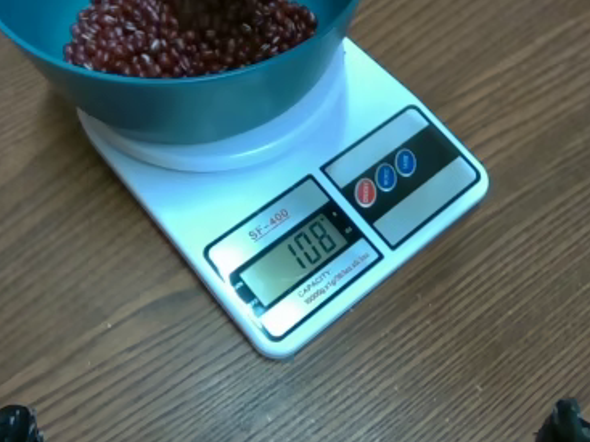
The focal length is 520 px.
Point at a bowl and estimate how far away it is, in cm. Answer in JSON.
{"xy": [177, 111], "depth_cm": 20.0}
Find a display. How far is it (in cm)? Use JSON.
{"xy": [314, 241], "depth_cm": 25.0}
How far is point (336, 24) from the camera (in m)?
0.19
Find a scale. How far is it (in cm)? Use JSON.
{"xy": [296, 208], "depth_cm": 25.4}
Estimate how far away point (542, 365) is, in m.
0.25
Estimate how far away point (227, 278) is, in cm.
23.9
